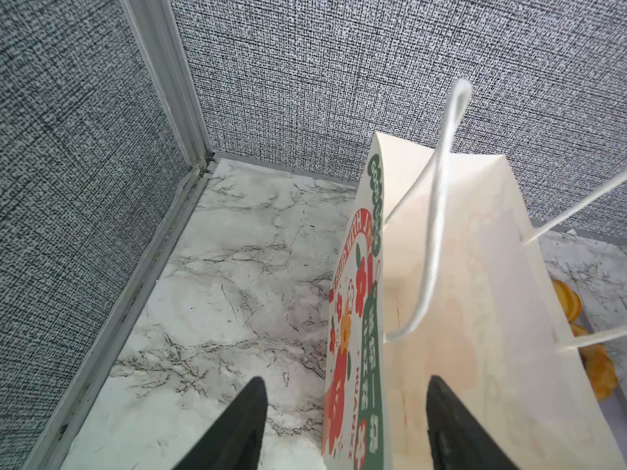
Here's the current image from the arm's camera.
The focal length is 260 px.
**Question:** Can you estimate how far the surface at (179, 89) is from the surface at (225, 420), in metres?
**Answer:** Best guess: 0.497 m.

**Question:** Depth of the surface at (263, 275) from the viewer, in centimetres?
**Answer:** Somewhere near 41.0 cm.

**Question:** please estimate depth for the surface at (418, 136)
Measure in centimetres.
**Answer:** It's roughly 46.0 cm from the lens.

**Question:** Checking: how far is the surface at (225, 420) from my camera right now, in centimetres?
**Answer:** About 7.5 cm from the camera.

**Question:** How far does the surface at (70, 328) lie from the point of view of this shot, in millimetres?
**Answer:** The depth is 363 mm.

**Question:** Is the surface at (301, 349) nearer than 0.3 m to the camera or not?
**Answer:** no

